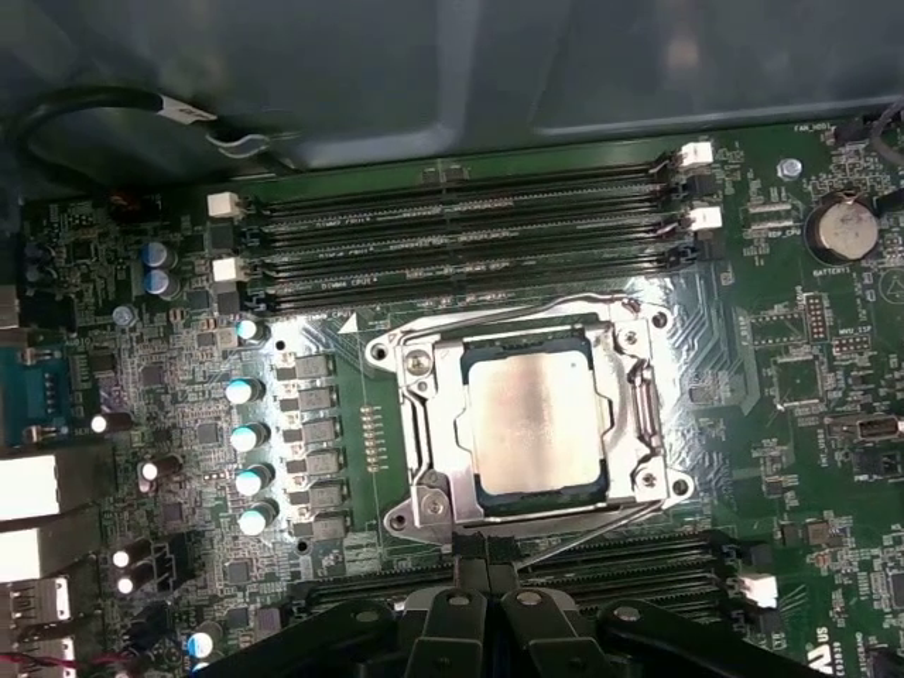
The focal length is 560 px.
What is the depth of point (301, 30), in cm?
12.3
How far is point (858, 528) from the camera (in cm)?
18.9
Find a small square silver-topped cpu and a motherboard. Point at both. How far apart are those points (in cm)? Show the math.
Small square silver-topped cpu: at (531, 403), depth ≈ 18.0 cm
Motherboard: at (328, 373), depth ≈ 18.2 cm
Gap in the image plane ≈ 6.6 cm
Depth gap = 18.2 - 18.0 = 0.2 cm
Total distance = √(gap in the image plane² + depth gap²) = √(6.6² + 0.2²) = 6.6 cm
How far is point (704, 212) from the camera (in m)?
0.173
